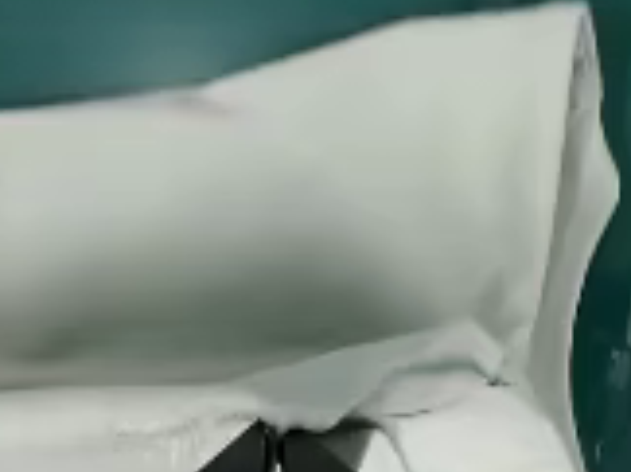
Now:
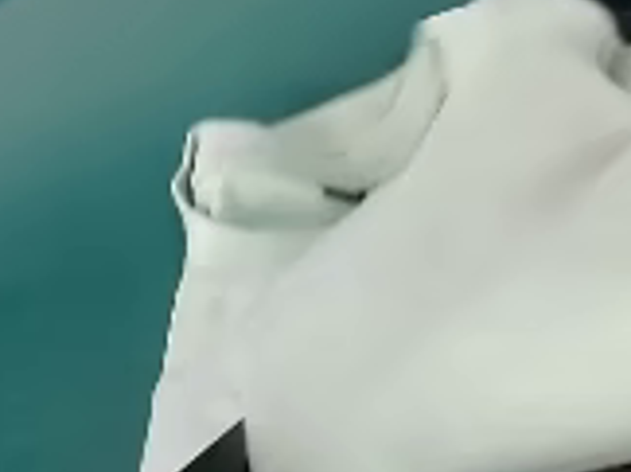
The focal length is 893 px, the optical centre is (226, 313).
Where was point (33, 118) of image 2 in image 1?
out of view
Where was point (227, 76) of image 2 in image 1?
out of view
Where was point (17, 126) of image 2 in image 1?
out of view
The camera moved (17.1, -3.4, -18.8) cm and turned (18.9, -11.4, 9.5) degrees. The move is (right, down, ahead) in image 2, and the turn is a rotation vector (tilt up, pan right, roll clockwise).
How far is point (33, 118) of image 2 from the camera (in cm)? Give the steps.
Same point in image 1: out of view, so can't triangulate
Depth ≈ 49.3 cm
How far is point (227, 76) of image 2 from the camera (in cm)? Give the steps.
Same point in image 1: out of view, so can't triangulate
Depth ≈ 44.0 cm
